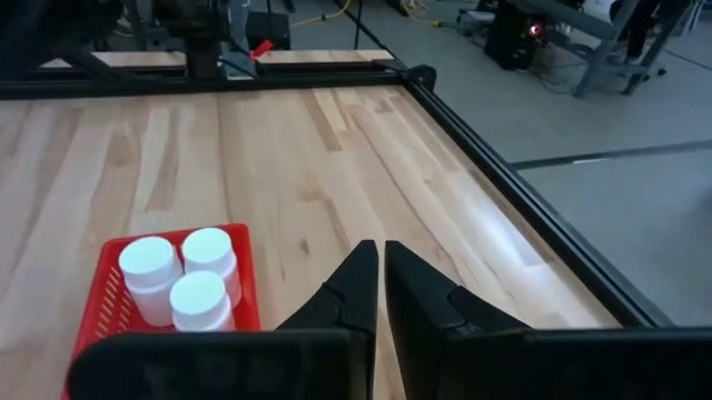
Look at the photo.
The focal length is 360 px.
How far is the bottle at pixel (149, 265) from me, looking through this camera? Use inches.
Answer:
10.2
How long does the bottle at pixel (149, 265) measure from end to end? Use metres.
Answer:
0.071
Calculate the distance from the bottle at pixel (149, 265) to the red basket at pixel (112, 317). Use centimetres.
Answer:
5.4
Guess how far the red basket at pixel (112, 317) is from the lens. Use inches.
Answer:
10.6
